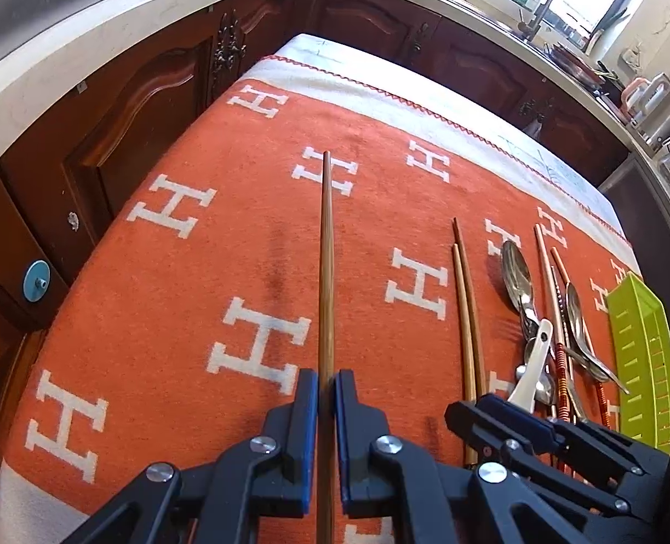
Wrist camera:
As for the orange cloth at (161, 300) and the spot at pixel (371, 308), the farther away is the spot at pixel (371, 308).
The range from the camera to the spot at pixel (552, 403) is 20cm.
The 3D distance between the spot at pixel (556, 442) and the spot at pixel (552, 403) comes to 8cm.
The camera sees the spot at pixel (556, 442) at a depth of 13cm.
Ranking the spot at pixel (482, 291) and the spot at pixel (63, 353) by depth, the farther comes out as the spot at pixel (482, 291).
